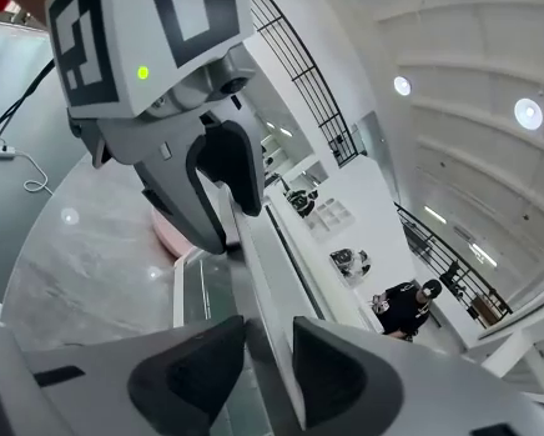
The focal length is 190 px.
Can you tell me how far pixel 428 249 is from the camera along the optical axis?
4.006m

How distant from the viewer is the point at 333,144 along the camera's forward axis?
17.437 ft

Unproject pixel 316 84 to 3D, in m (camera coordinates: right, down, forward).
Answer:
(1.159, -3.495, 4.310)

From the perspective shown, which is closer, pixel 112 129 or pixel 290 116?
pixel 112 129

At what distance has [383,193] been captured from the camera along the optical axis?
408.3 cm

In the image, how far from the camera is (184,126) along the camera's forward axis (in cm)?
9.5

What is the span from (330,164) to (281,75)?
9.103 feet

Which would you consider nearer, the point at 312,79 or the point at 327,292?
the point at 327,292

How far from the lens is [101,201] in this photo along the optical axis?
29.2 centimetres

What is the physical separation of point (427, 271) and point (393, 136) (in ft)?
13.237

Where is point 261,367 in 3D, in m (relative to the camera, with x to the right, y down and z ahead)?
(-0.006, 0.088, 0.093)

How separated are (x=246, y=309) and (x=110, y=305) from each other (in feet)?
0.782

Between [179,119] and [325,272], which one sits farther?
[325,272]

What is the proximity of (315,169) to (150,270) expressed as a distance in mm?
5844

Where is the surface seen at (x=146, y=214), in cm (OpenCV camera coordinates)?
(-29.2, -1.0, 39.2)

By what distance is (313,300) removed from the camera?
0.560ft

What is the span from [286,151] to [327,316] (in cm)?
617.6

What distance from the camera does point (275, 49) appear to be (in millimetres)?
3730

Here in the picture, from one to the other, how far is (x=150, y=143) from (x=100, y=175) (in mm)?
398

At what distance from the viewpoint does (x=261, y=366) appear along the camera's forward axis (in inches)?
3.66

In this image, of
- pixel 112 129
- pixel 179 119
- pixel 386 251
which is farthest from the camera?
pixel 386 251

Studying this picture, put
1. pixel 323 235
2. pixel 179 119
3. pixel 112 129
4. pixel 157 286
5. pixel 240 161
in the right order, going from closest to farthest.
pixel 112 129, pixel 179 119, pixel 240 161, pixel 157 286, pixel 323 235

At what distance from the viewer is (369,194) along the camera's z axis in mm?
4251
